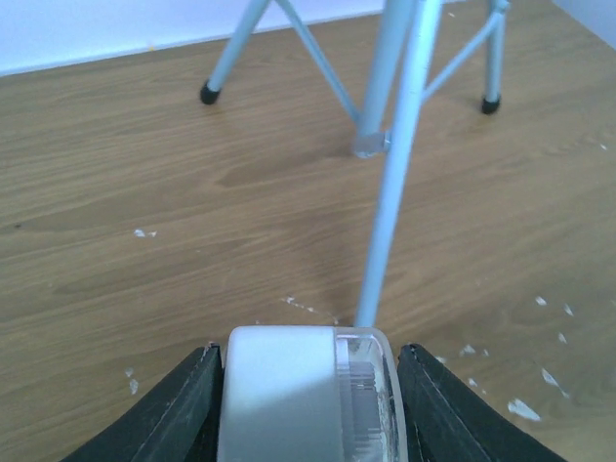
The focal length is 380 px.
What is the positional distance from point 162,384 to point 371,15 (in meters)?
0.577

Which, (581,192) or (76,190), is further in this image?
(581,192)

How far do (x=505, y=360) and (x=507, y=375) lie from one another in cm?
1.1

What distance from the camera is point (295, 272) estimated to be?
0.313 meters

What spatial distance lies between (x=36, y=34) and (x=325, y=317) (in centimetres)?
44.8

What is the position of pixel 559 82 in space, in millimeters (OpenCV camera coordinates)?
(312, -184, 471)

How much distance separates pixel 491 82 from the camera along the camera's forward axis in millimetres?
380

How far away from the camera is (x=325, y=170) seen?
373 millimetres

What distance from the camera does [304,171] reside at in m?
0.371

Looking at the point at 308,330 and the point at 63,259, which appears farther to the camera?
the point at 63,259

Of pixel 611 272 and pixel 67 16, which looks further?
pixel 67 16

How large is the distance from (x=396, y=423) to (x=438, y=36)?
56.1cm

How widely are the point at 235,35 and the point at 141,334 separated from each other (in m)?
0.254

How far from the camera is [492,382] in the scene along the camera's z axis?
27.4 centimetres

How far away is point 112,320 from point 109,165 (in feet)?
0.517

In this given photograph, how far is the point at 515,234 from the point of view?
34.4 cm

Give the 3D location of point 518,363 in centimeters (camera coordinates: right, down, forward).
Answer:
(15.7, 9.9, 28.2)

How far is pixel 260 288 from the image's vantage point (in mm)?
304

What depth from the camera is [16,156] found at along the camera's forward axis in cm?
36.2

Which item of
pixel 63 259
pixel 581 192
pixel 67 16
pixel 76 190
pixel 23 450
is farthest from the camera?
pixel 67 16

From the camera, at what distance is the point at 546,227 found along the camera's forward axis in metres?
0.351

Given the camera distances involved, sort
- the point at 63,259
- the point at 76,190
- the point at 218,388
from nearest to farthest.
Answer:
the point at 218,388 < the point at 63,259 < the point at 76,190

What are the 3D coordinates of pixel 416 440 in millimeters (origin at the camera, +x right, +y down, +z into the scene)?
(16, 31, 56)
